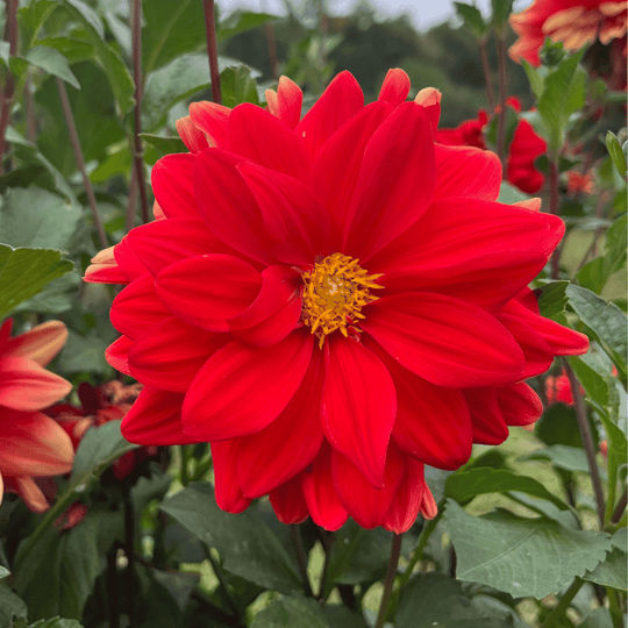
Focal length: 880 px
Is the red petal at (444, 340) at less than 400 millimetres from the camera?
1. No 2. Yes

2.

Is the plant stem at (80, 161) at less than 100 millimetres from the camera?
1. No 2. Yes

1.

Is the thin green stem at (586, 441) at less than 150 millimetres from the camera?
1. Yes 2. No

2.

